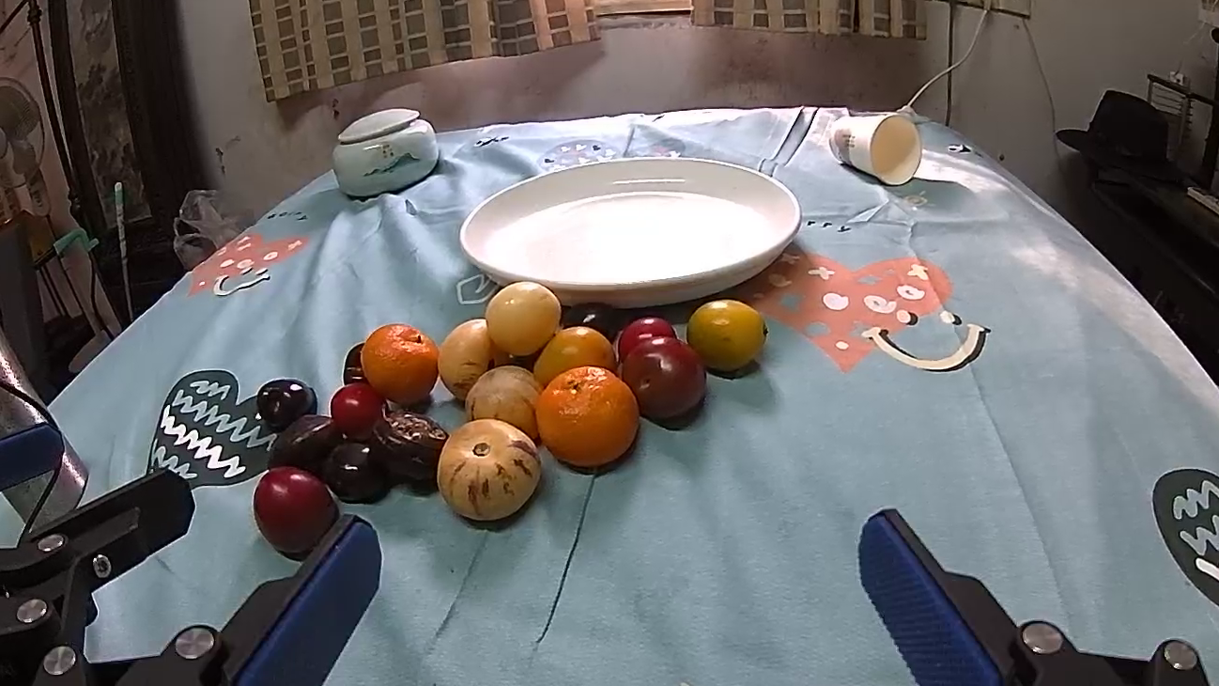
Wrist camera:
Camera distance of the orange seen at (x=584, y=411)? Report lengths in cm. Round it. approximately 25 centimetres
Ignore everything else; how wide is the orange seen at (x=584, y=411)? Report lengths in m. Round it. approximately 0.04 metres
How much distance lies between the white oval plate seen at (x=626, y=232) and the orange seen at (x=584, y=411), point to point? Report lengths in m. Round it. approximately 0.24 metres
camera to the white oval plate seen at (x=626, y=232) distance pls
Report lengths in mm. approximately 456 millimetres
